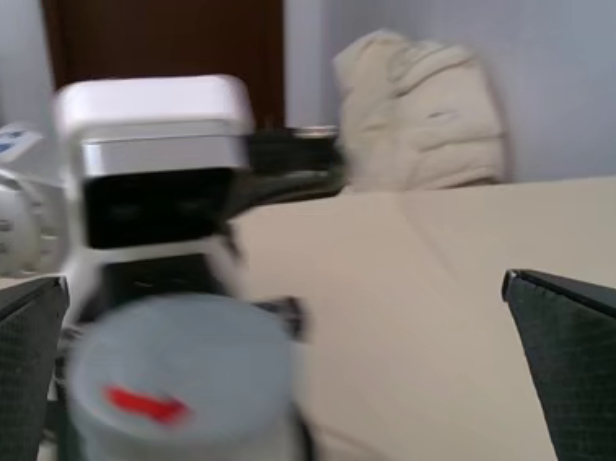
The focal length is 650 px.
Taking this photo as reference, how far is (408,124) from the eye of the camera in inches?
44.70

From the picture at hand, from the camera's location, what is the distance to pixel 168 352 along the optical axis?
112 millimetres

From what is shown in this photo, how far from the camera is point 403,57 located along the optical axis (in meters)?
1.273

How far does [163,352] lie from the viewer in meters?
0.112

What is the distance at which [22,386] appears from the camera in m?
0.078

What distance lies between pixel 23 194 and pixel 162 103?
11.0 centimetres

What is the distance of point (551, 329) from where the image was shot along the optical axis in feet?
0.306

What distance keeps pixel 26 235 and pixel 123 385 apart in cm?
15.4

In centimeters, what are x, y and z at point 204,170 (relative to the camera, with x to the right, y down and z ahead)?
(-2.4, -1.4, 14.8)

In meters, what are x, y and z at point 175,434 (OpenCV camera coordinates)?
(-0.020, 0.031, 0.097)

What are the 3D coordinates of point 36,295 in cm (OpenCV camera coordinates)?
(-3.8, 0.9, 8.6)

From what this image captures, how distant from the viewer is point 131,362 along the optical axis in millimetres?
108

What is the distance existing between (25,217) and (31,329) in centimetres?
16.6

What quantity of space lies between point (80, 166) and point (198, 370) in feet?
0.195

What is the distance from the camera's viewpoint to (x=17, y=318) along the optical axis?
0.256 feet

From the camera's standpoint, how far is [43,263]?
242 mm
